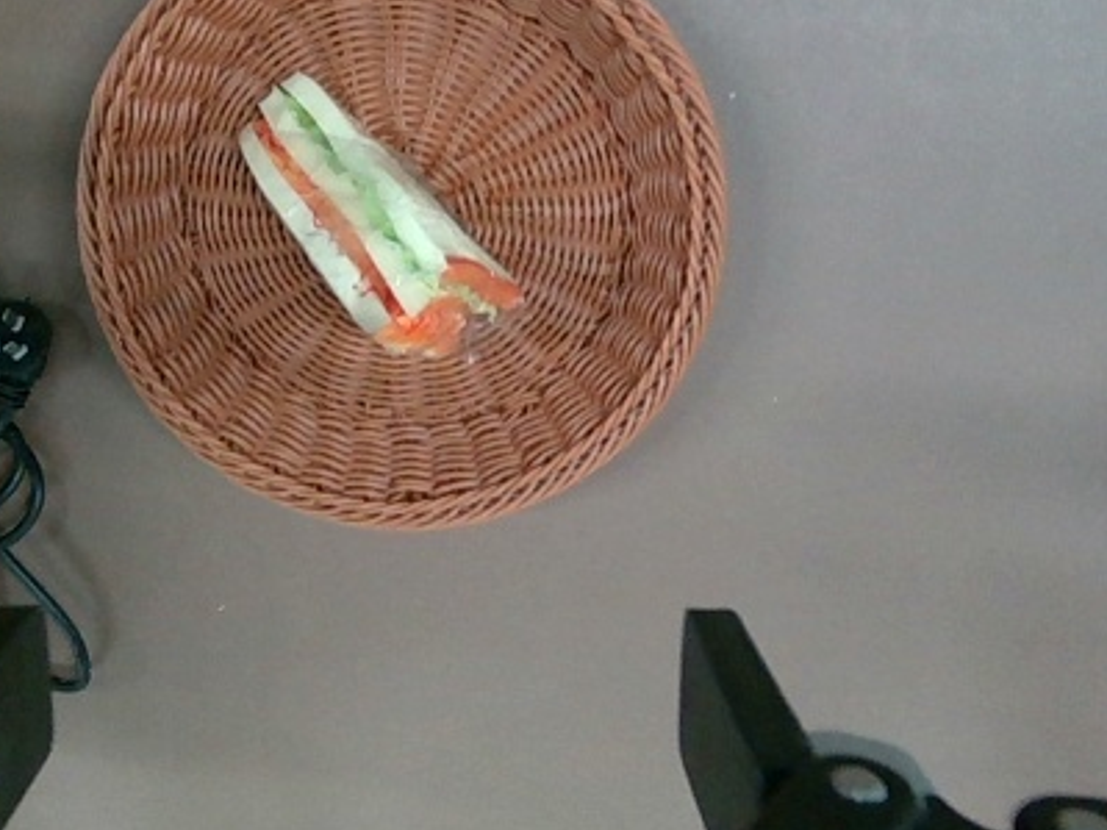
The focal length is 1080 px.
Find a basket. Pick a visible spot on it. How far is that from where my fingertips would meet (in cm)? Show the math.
Where the fingertips would meet: pixel (374, 623), depth ≈ 16.3 cm
Basket: pixel (389, 481), depth ≈ 52.9 cm
Ahead = object depth - fingertip depth = 52.9 - 16.3 = 36.6 cm
Right of the fingertips ≈ -2.0 cm
Down from the fingertips ≈ 4.7 cm
Total distance = √(ahead² + right² + down²) = √(36.6² + (-2.0)² + 4.7²) = 37.0 cm
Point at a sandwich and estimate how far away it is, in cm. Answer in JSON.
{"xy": [378, 223], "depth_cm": 47.8}
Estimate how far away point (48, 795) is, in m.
0.630
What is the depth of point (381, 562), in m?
0.585
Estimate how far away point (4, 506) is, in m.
0.590
